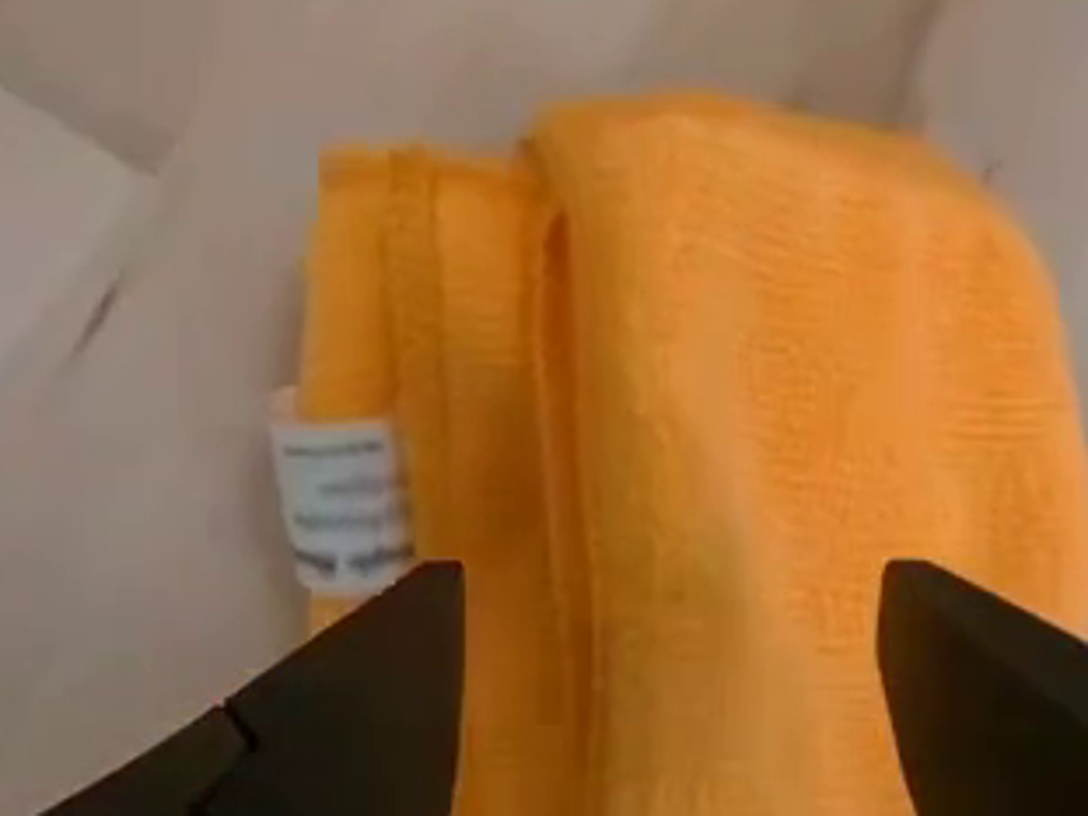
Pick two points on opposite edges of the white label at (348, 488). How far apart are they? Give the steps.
Actual span ≈ 1.5 cm
Opposite edges: (281, 498), (402, 481)
Span in pixels = √((402 − 281)² + (498 − 481)²) = 122 px
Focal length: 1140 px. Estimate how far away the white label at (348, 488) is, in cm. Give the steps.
Depth = focal length × actual span ÷ span in pixels = 1140 × 1.5 ÷ 122 = 14.0 cm
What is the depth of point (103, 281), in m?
0.141
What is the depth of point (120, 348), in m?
0.140
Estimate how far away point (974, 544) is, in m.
0.147
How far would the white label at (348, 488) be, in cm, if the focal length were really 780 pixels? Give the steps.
Depth = focal length × actual span ÷ span in pixels = 780 × 1.5 ÷ 122 = 9.6 cm
